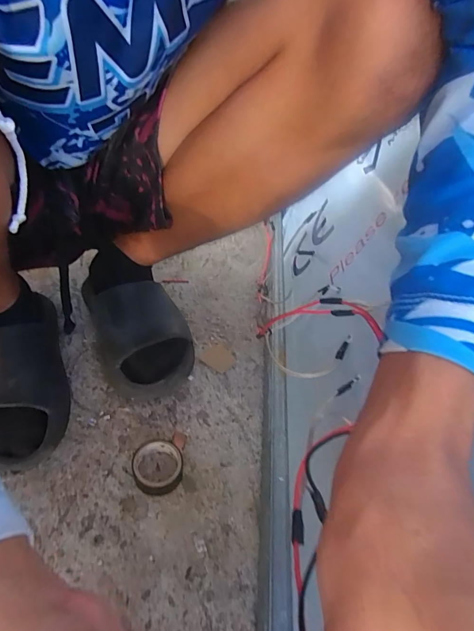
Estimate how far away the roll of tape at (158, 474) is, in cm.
38.4
